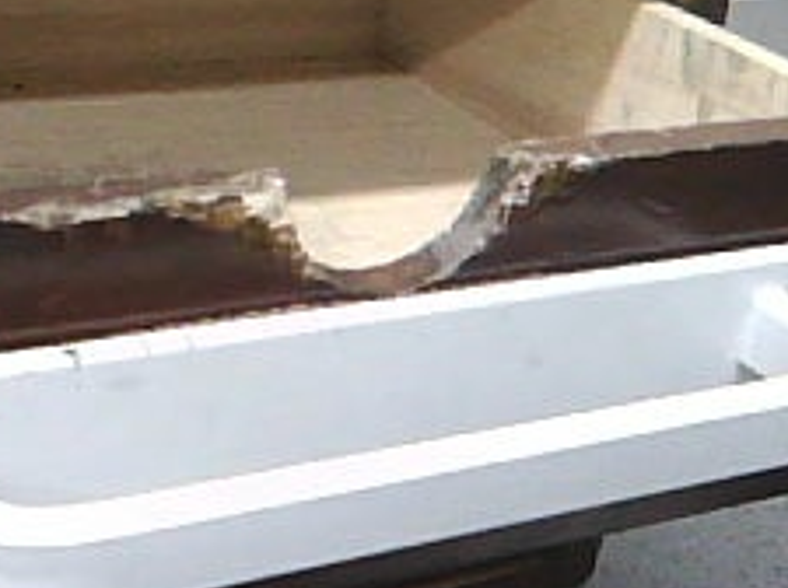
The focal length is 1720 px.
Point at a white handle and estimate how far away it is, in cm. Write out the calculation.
Position in the image: (43, 488)
Edges: (276, 316), (313, 565)
Size in pixels = √((313 − 276)² + (565 − 316)²) = 252 px
Physical size ≈ 3.7 cm
Depth = focal length × physical size ÷ size in pixels = 1720 × 3.7 ÷ 252 = 25.3 cm
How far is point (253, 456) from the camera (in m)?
0.255
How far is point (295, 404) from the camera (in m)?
0.254
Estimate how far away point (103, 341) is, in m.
0.244
